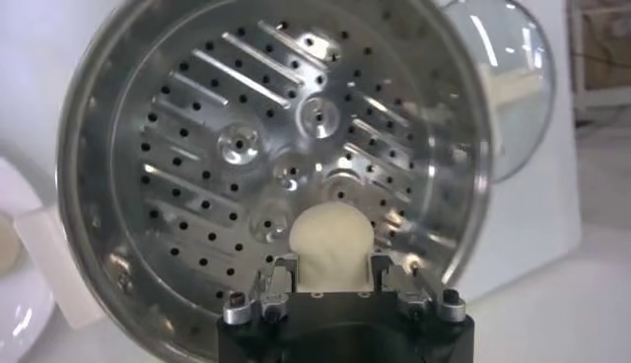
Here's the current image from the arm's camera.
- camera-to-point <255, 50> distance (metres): 0.26
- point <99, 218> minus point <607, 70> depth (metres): -1.38
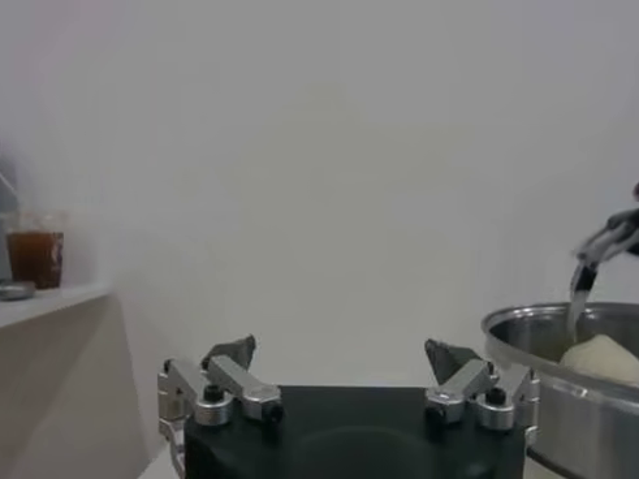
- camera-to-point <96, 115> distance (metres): 0.71
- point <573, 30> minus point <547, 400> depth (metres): 0.35
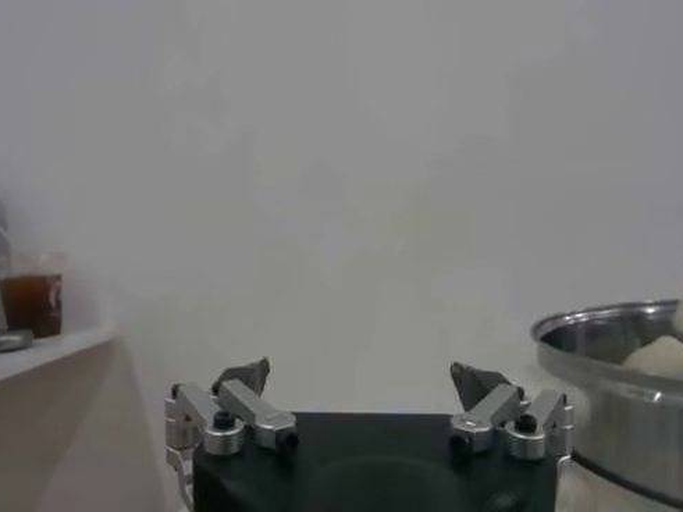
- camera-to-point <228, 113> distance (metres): 0.68
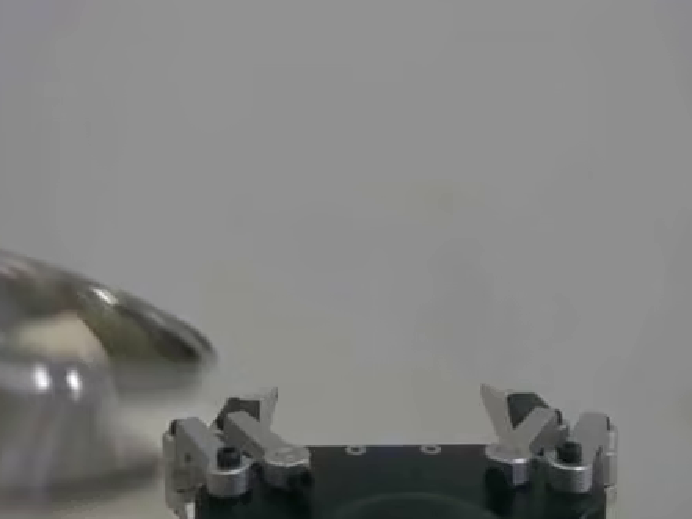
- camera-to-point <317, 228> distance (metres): 0.66
